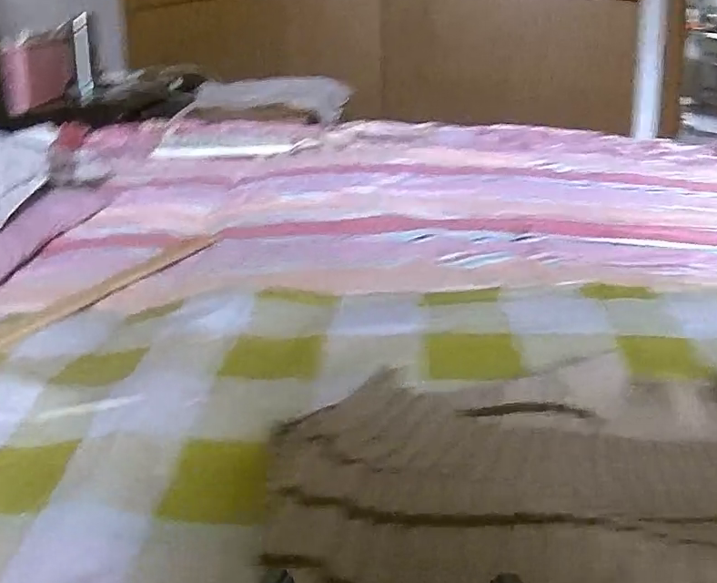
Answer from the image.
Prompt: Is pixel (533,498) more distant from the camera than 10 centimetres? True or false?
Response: true

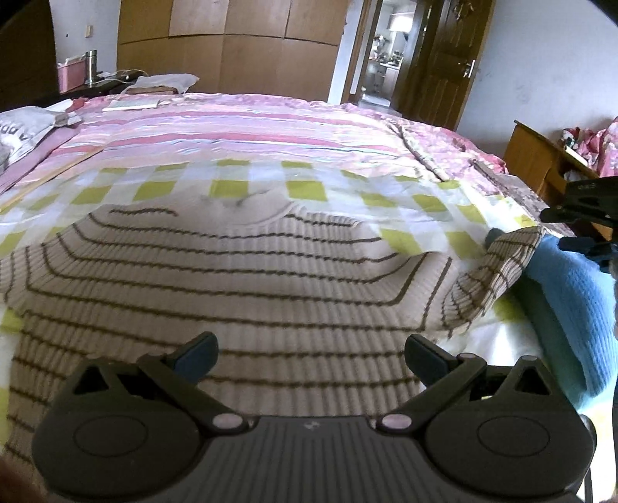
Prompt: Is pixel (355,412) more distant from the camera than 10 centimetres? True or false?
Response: true

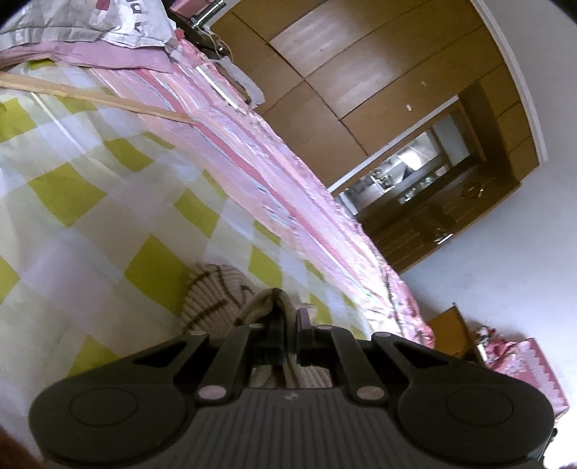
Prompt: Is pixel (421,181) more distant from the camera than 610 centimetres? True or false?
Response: false

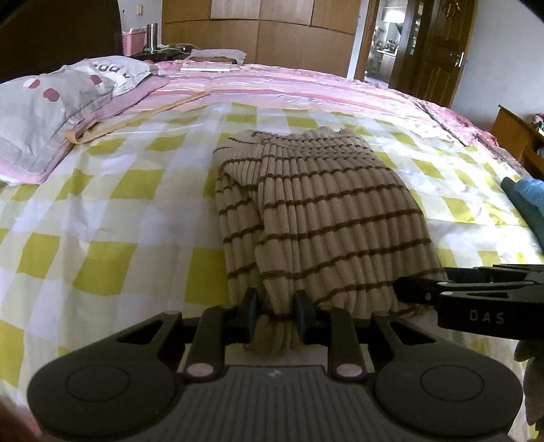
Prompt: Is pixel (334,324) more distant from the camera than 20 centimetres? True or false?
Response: false

